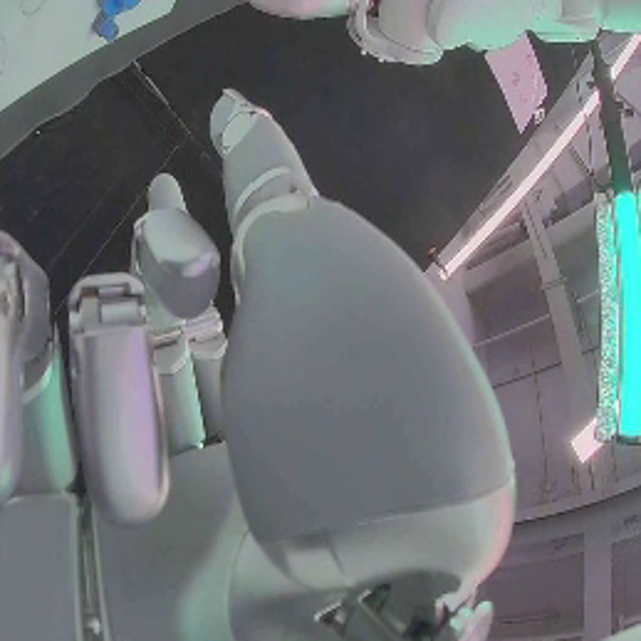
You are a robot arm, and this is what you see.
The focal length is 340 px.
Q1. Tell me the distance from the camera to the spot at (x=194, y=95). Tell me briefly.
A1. 0.86 m.

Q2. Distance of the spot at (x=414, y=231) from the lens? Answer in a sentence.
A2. That's 1.16 m.

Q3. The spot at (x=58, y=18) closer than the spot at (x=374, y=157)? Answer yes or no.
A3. yes

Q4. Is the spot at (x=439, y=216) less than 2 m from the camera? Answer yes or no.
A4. yes

